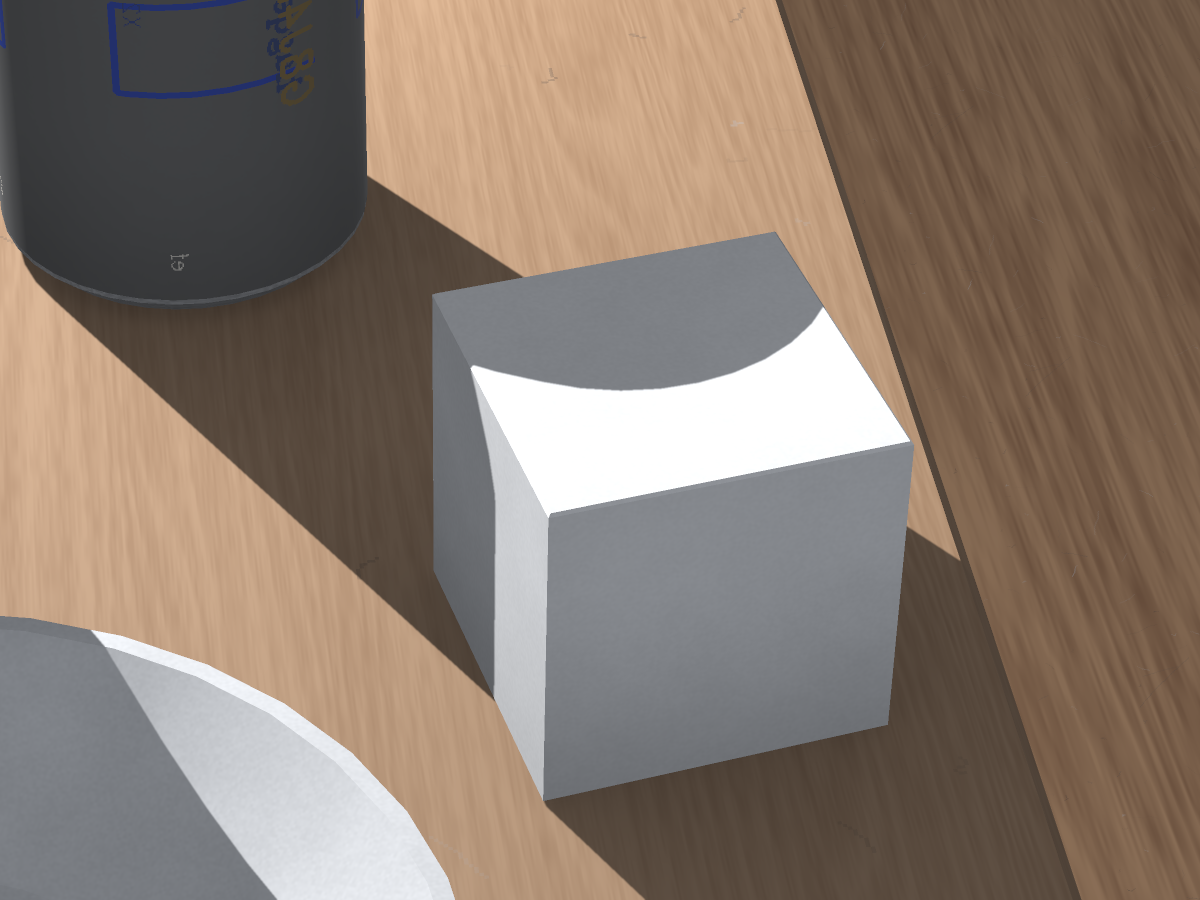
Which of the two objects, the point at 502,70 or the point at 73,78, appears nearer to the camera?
the point at 73,78

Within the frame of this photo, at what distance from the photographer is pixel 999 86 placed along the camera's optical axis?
247.1 centimetres

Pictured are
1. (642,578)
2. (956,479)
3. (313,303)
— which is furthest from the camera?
(956,479)

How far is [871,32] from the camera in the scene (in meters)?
2.52

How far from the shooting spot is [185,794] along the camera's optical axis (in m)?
0.56

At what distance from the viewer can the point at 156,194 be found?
0.65 meters

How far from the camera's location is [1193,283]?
2.31m

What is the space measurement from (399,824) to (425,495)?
0.344ft

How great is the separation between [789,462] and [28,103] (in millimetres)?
171

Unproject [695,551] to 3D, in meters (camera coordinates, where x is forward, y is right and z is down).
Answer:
(0.557, 0.014, 0.015)

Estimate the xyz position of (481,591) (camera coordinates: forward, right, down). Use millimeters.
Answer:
(590, -18, 22)

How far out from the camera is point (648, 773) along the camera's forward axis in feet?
1.91

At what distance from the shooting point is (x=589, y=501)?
1.790 feet

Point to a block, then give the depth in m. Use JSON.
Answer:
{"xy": [666, 511], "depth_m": 0.550}

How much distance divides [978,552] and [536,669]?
155.2cm

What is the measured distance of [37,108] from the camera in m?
0.65

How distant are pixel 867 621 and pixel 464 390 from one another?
0.07m

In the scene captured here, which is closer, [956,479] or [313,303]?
[313,303]
